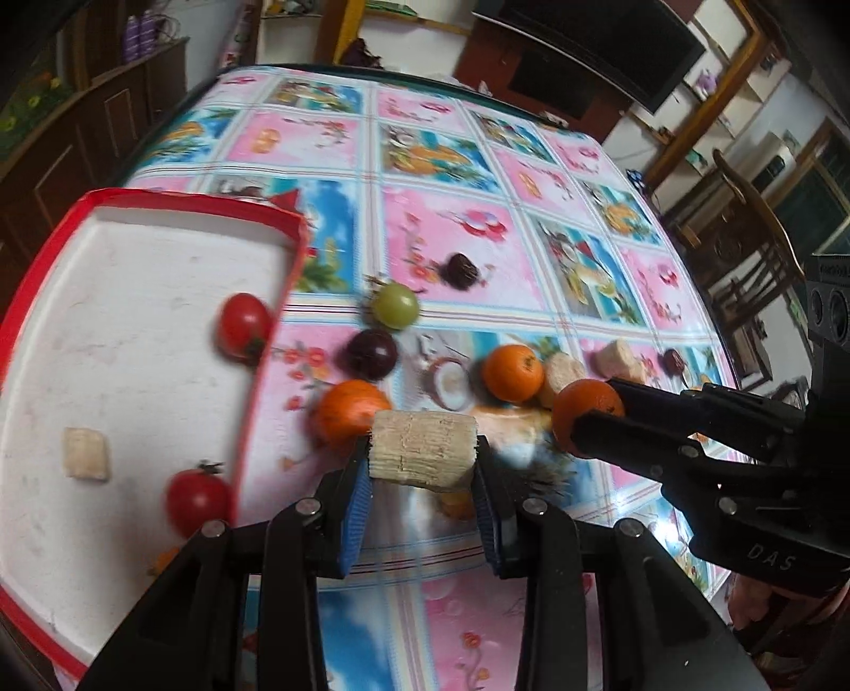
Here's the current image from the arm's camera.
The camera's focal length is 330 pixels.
Query: The small orange seen at (511,372) is where the red-rimmed white tray seen at (175,243) has to end up. Which way does it move, left or right?
Result: right
Query: As the image shows it, is the small orange seen at (511,372) left or right of the red tomato seen at (196,495)?
Result: right
Query: If the robot picked up the red tomato seen at (196,495) and carried it to the small orange seen at (511,372), would that object end up farther from the camera or closer to it than where it started?
Result: farther
Query: quick depth q: does the red tomato seen at (196,495) need to go farther from the cam or closer to the cam to get to the red-rimmed white tray seen at (175,243)?
Result: farther
